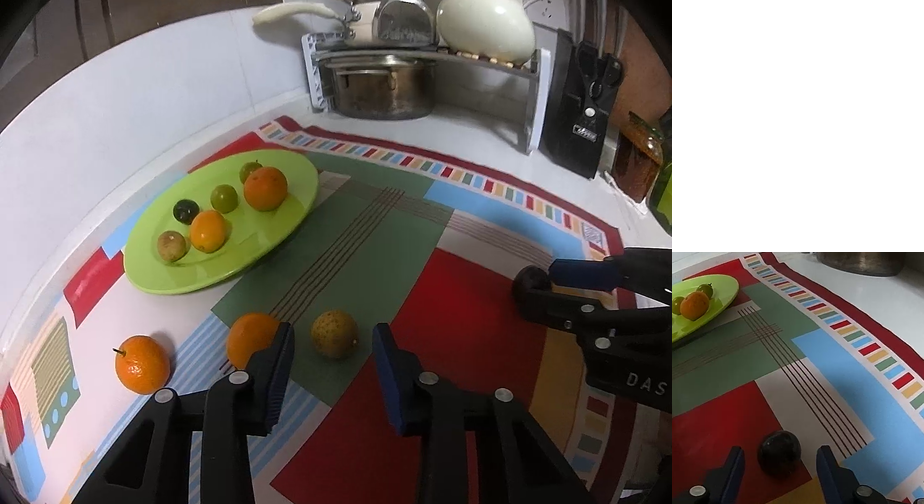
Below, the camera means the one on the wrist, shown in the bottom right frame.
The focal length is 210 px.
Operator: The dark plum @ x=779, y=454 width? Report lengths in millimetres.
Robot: About 26 mm
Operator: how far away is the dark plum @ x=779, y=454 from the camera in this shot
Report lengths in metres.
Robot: About 0.119 m
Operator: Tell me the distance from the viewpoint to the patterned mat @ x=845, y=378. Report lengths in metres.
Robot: About 0.176 m
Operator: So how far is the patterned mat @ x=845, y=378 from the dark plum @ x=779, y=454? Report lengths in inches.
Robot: About 3.7 in
